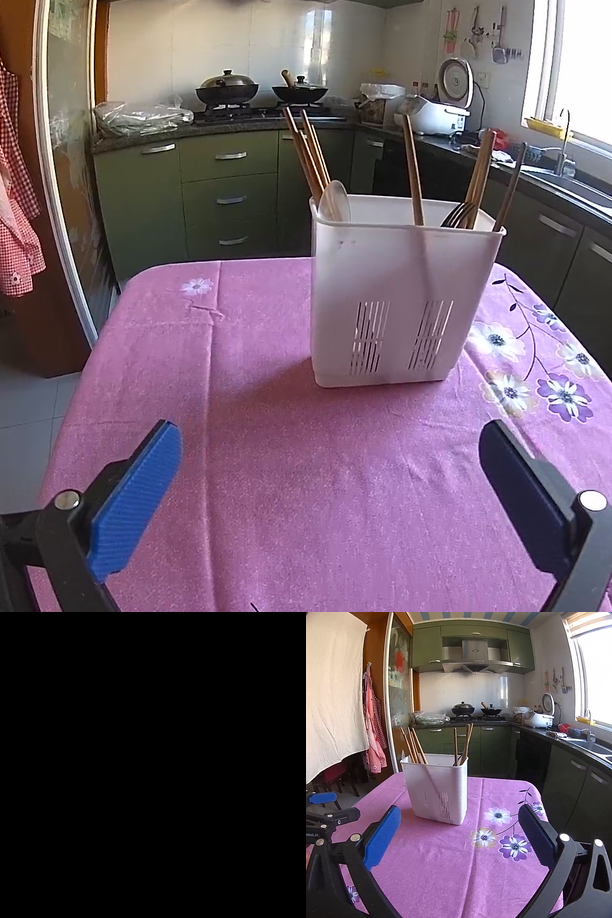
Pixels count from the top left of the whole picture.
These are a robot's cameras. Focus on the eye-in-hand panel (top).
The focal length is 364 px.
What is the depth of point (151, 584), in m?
0.17
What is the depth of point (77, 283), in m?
1.00
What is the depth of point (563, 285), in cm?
84.5
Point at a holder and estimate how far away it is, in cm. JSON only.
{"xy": [401, 298], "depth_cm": 26.8}
